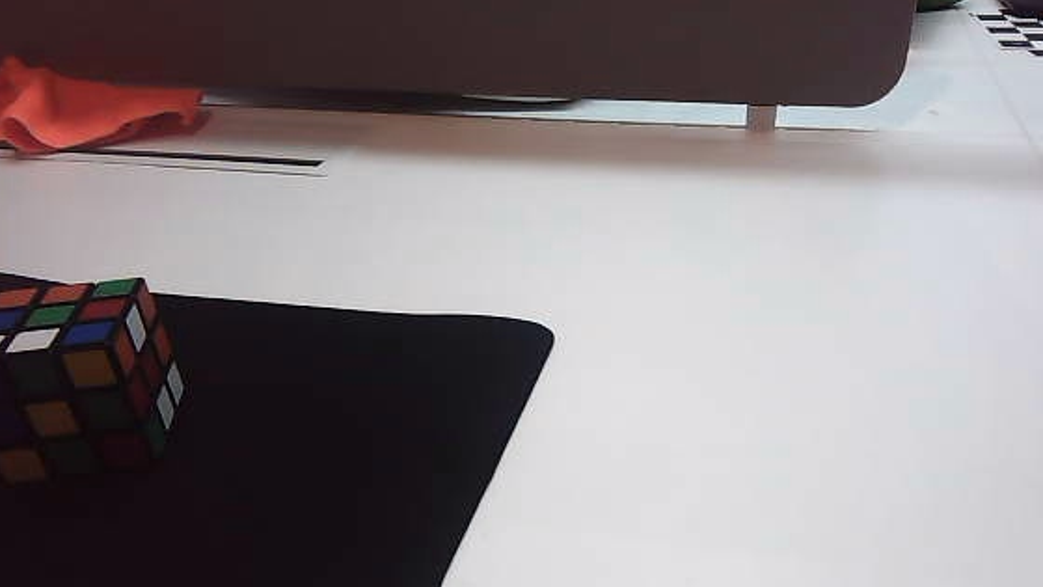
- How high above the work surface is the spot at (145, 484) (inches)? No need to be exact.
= 0
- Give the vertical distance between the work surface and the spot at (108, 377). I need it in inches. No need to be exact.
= 2
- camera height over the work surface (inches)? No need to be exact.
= 9
